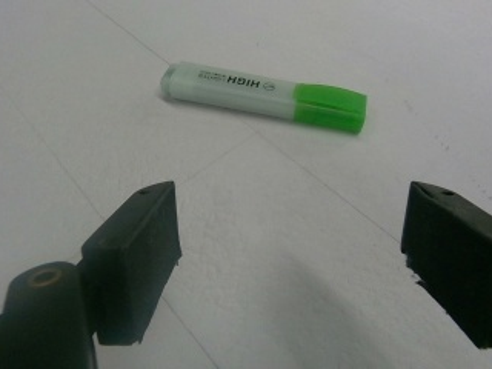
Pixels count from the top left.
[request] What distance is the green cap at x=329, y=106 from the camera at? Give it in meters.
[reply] 0.187 m
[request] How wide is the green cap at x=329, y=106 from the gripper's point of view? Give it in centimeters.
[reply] 2.4 cm
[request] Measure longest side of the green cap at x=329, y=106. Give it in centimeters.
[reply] 3.9 cm
